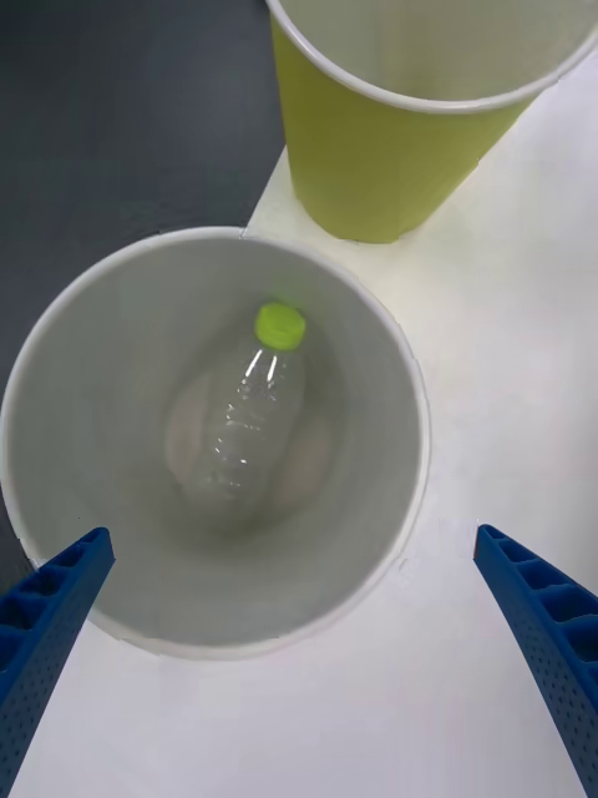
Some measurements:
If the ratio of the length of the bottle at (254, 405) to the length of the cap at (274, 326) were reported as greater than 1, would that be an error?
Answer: No.
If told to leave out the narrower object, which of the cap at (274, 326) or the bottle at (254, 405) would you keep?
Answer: The bottle.
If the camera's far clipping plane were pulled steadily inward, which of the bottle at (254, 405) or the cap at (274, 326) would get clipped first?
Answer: The bottle.
